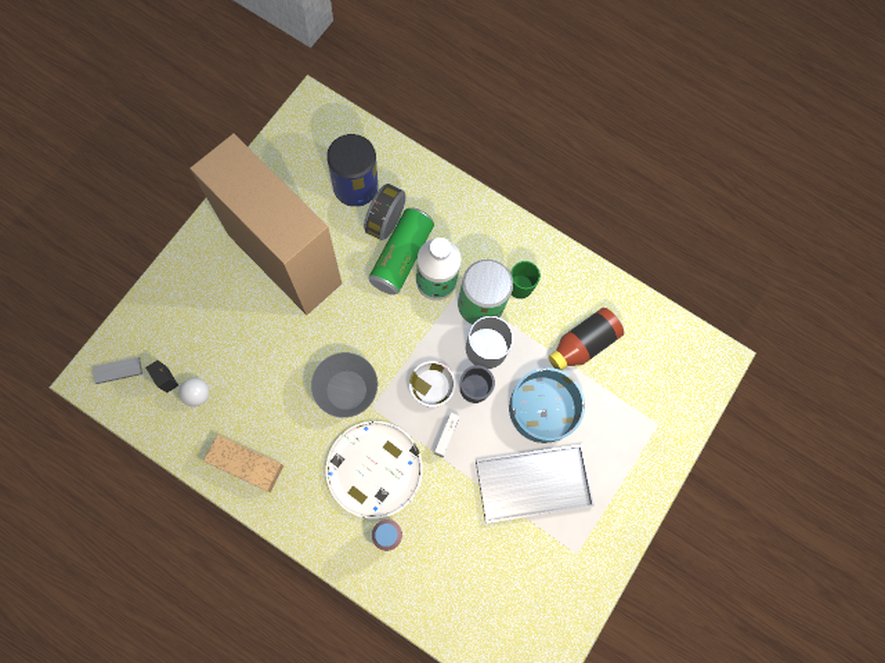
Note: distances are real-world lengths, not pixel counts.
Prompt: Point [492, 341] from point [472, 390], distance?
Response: 8 cm

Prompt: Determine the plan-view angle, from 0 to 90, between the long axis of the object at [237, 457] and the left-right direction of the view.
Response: 24°

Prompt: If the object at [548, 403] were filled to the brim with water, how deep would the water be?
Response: 5 cm

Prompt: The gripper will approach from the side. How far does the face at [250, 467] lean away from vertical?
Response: 90°

